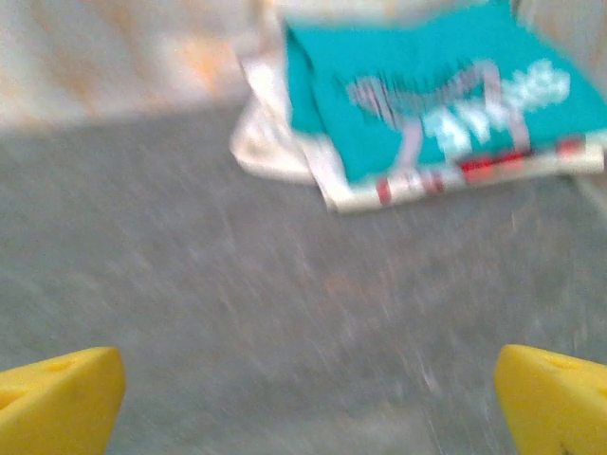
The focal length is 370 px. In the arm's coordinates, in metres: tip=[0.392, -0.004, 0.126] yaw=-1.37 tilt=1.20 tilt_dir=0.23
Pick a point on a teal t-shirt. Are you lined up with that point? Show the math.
Teal t-shirt: pixel (453, 87)
Going straight down, the gripper lands: below the picture
Gap right in the picture ≈ 0.119 m
Gap up in the picture ≈ 0.262 m
Picture right, in the arm's axes = (cos(yaw), sin(yaw)) = (cos(-1.37), sin(-1.37)) = (0.199, -0.980)
Picture up, in the arm's axes = (-sin(yaw), cos(yaw)) = (0.980, 0.199)
Move = gap right * picture right + gap up * picture up = 0.119 * (0.199, -0.980) + 0.262 * (0.980, 0.199) = (0.280, -0.064) m
Target = tip + move = (0.392, -0.004) + (0.280, -0.064) = (0.672, -0.068) m
Distance to move = sqrt(0.280^2 + (-0.064)^2) = 0.287 m
Lined up (within 0.02 m)? 0.287 >= 0.02, so no
